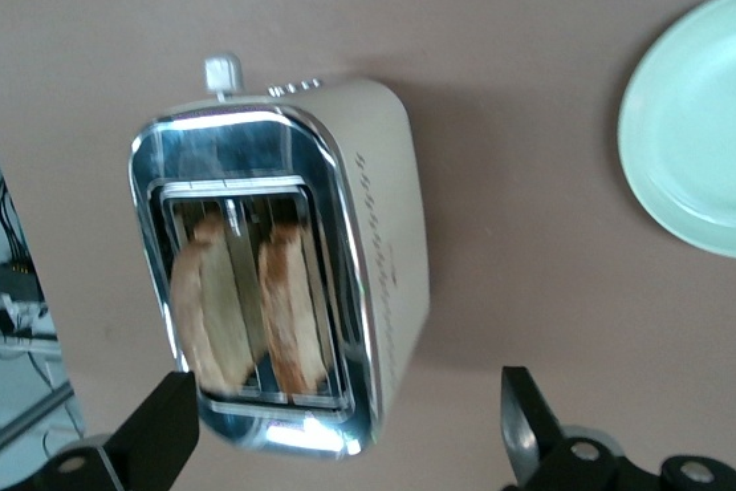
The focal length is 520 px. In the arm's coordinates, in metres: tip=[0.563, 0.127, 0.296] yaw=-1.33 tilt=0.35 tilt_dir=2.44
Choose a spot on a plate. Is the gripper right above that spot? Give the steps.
Plate: pixel (712, 113)
Where the gripper would land: (473, 158)
Offset right in the picture ~ 0.177 m
Offset up in the picture ~ 0.045 m
Picture right, in the arm's axes = (cos(yaw), sin(yaw)) = (cos(-1.33), sin(-1.33)) = (0.238, -0.971)
Picture up, in the arm's axes = (-sin(yaw), cos(yaw)) = (0.971, 0.238)
Move = offset right * picture right + offset up * picture up = 0.177 * (0.238, -0.971) + 0.045 * (0.971, 0.238) = (0.086, -0.161) m
Target = tip + move = (0.563, 0.127) + (0.086, -0.161) = (0.649, -0.034) m
Distance to move = sqrt(0.086**2 + (-0.161)**2) = 0.183 m
Lined up (within 0.02 m)? 0.183 >= 0.02, so no
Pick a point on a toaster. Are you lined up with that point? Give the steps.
Toaster: pixel (308, 279)
Where the gripper would land: (473, 158)
Offset right in the picture ~ -0.071 m
Offset up in the picture ~ -0.031 m
Picture right, in the arm's axes = (cos(yaw), sin(yaw)) = (cos(-1.33), sin(-1.33)) = (0.238, -0.971)
Picture up, in the arm's axes = (-sin(yaw), cos(yaw)) = (0.971, 0.238)
Move = offset right * picture right + offset up * picture up = -0.071 * (0.238, -0.971) + (-0.031) * (0.971, 0.238) = (-0.047, 0.062) m
Target = tip + move = (0.563, 0.127) + (-0.047, 0.062) = (0.516, 0.189) m
Distance to move = sqrt((-0.047)**2 + 0.062**2) = 0.078 m
Lined up (within 0.02 m)? 0.078 >= 0.02, so no
